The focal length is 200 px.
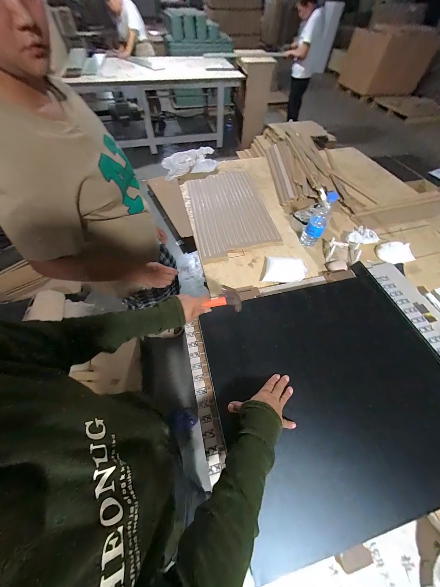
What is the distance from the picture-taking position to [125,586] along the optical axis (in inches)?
6.78

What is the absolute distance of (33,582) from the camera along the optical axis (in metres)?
0.14

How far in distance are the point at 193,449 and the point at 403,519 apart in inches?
38.84

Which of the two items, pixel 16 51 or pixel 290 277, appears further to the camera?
pixel 290 277

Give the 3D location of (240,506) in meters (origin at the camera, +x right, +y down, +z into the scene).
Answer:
(0.026, 0.275, 0.260)

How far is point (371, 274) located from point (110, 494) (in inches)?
33.15

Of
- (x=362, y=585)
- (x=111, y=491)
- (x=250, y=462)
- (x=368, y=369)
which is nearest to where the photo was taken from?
(x=111, y=491)

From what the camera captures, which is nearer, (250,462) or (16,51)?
(250,462)

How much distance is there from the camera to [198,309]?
489 millimetres

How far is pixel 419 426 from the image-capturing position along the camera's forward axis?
1.486 feet

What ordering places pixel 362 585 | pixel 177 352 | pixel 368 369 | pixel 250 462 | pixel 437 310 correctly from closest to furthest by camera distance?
pixel 250 462 < pixel 362 585 < pixel 368 369 < pixel 437 310 < pixel 177 352

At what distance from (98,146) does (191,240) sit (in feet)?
4.59

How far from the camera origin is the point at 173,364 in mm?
1295

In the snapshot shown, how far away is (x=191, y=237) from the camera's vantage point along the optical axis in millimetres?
1909

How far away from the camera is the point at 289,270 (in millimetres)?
697

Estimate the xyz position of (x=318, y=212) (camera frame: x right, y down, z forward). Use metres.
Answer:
(0.383, -0.313, 0.784)

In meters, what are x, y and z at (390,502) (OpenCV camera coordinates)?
(0.324, 0.397, 0.382)

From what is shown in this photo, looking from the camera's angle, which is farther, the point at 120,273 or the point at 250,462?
the point at 120,273

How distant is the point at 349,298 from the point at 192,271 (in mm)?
1300

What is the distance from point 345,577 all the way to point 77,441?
519 millimetres

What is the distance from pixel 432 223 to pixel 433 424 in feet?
3.05

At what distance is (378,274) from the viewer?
27.44 inches

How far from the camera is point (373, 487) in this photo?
0.40 metres
